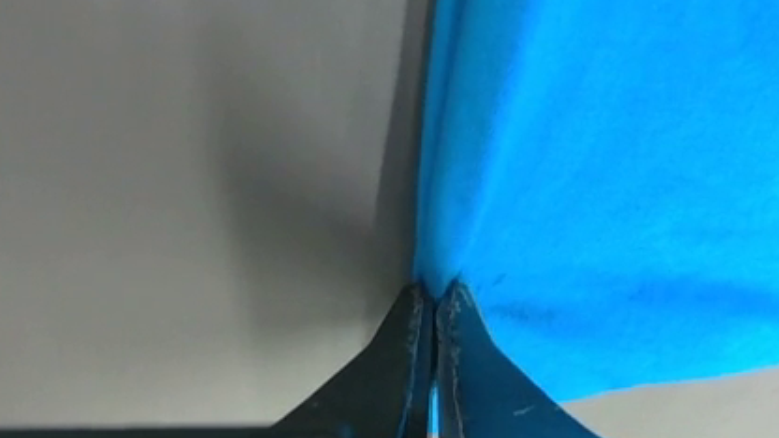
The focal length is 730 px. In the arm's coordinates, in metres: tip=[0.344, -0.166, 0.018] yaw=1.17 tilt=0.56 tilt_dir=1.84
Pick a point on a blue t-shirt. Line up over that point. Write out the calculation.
Blue t-shirt: pixel (721, 40)
Where the gripper would land: (435, 302)
Gap right in the image: about 0.059 m
Gap up in the image: about 0.048 m
Image right, in the arm's axes = (cos(yaw), sin(yaw)) = (cos(1.17), sin(1.17)) = (0.390, 0.921)
Image up, in the arm's axes = (-sin(yaw), cos(yaw)) = (-0.921, 0.390)
Move = gap right * image right + gap up * image up = 0.059 * (0.390, 0.921) + 0.048 * (-0.921, 0.390) = (-0.021, 0.073) m
Goal = tip + move = (0.344, -0.166) + (-0.021, 0.073) = (0.323, -0.093) m
Distance to move = sqrt((-0.021)^2 + 0.073^2) = 0.076 m
Lined up before moving (within 0.02 m)? 0.076 >= 0.02, so no
